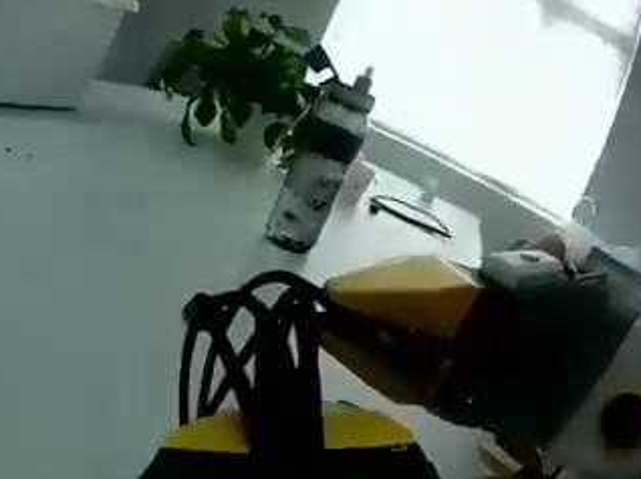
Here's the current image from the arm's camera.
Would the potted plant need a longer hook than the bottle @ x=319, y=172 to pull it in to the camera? Yes
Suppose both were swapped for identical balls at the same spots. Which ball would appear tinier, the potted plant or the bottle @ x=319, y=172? The potted plant
